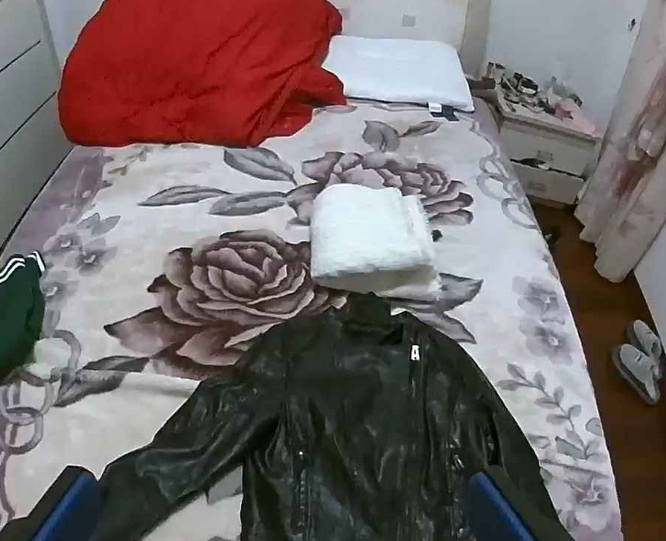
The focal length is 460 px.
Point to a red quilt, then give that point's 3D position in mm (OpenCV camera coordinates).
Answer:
(195,55), at (-407, -690, 1289)

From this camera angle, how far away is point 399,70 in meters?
1.616

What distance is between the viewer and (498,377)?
33.68 inches

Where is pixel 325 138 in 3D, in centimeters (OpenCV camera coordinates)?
(-1.6, -40.3, 135.7)

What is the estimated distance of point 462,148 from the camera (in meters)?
1.442

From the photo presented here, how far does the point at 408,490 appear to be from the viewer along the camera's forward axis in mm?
699

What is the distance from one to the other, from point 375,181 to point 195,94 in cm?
61.0

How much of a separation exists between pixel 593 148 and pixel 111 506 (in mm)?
2258

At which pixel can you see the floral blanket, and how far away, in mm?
[143, 248], 978 mm

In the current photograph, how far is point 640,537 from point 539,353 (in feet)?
3.186

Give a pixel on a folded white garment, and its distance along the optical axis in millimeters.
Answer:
[370, 241], 912 millimeters

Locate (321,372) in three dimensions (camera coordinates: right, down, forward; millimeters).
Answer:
(-19, 179, 796)

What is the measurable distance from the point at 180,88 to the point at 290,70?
13.78 inches

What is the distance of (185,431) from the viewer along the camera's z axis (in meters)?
0.697

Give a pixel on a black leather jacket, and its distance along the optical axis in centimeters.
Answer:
[336, 449], 71.5 centimeters

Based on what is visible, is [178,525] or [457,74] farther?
[457,74]

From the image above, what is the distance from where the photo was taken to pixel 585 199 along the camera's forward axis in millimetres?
2014

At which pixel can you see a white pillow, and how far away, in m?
(403, 70), 1.619 m

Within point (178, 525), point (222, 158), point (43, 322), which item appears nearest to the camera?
point (178, 525)

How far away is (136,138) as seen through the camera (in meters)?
1.291

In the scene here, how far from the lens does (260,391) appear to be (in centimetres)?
76.5

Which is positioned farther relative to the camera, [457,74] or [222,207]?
[457,74]
